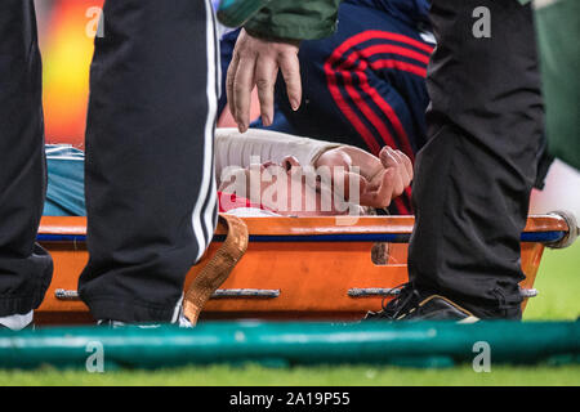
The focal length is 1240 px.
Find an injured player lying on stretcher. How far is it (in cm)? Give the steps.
Pixel: (266, 175)
Endpoints: (49, 178), (410, 175)
Span in the image = sqrt((410 - 49)^2 + (178 - 175)^2) = 361 px
True span ≈ 73.0 cm
Distance from the camera = focal length * true span / span in the image = 1240 * 73.0 / 361 = 250.7 cm
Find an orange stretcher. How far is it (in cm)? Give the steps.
Pixel: (290, 268)
Endpoints: (54, 280), (576, 233)
Span in the image = sqrt((576 - 54)^2 + (280 - 233)^2) = 524 px
True span ≈ 98.8 cm
Distance from the camera = focal length * true span / span in the image = 1240 * 98.8 / 524 = 233.8 cm
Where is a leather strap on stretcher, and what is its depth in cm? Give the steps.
Pixel: (217, 267)
Endpoints: (188, 318), (242, 220)
Span in the image = sqrt((242 - 188)^2 + (318 - 220)^2) = 112 px
True span ≈ 19.4 cm
Distance from the camera = focal length * true span / span in the image = 1240 * 19.4 / 112 = 214.8 cm
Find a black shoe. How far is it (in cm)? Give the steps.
Pixel: (422, 308)
Endpoints: (369, 312), (478, 318)
Span in the image = sqrt((478 - 369)^2 + (318 - 312)^2) = 109 px
True span ≈ 17.4 cm
Distance from the camera = focal length * true span / span in the image = 1240 * 17.4 / 109 = 197.9 cm
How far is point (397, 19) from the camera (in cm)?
282.3
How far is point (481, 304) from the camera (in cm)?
195.0
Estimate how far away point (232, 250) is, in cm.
215.7
